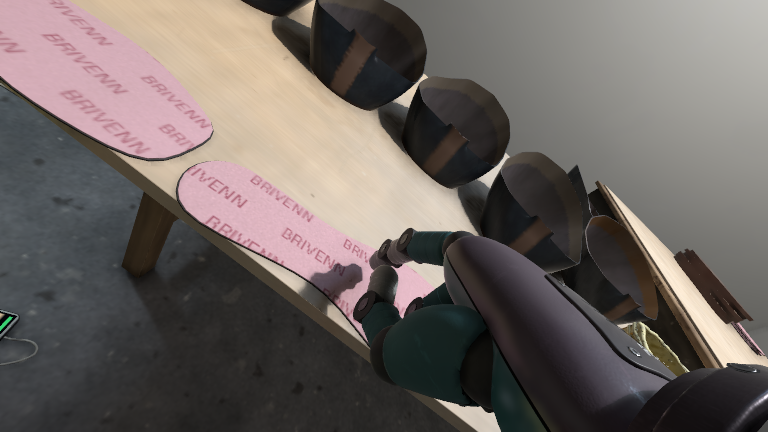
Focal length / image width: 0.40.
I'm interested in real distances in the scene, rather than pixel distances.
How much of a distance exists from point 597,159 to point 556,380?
4.947ft

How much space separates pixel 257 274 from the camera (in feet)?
0.631

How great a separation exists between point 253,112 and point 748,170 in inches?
67.42

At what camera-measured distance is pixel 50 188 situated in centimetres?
63.9

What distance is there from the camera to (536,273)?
105 millimetres

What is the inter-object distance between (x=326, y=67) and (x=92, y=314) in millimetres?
598

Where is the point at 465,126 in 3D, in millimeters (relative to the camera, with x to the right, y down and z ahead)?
(128, -140, 505)

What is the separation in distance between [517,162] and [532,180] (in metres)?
0.050

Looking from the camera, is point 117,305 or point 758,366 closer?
point 758,366

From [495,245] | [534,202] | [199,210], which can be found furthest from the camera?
[534,202]

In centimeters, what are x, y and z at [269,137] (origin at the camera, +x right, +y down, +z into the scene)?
(-9.2, -6.3, 25.8)

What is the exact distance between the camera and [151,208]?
516mm

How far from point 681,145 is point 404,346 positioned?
158.1cm

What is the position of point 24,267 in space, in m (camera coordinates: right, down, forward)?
(-0.611, 0.087, 0.548)

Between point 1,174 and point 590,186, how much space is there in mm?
1762

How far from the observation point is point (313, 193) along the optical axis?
0.252m

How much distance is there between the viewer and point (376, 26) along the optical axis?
1.475 ft

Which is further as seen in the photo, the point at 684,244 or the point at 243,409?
the point at 684,244

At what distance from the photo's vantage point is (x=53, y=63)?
0.586 ft

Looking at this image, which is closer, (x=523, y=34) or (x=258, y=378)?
(x=258, y=378)

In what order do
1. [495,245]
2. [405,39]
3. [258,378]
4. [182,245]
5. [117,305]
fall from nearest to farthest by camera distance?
[495,245]
[405,39]
[117,305]
[258,378]
[182,245]

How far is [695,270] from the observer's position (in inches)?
34.54

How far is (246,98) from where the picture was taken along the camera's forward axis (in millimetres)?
269
